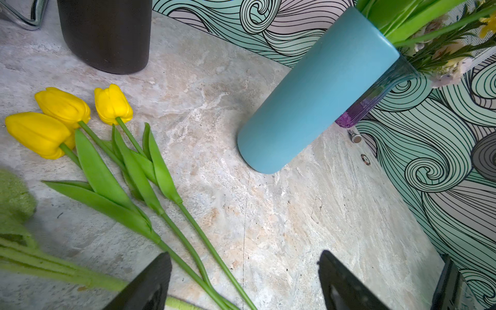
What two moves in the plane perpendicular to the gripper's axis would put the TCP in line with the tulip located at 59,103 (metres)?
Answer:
left: 0.187 metres, up: 0.055 metres
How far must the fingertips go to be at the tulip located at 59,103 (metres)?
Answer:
0.228 metres
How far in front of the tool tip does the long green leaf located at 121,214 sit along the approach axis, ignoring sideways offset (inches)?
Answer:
2.6 inches
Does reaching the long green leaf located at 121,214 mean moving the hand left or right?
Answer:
left
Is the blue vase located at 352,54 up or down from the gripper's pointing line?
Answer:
up
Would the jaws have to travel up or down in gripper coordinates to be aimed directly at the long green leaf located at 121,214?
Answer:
down
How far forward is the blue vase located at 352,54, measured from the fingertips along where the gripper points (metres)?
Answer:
0.133 metres
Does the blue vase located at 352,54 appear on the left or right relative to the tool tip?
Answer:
right
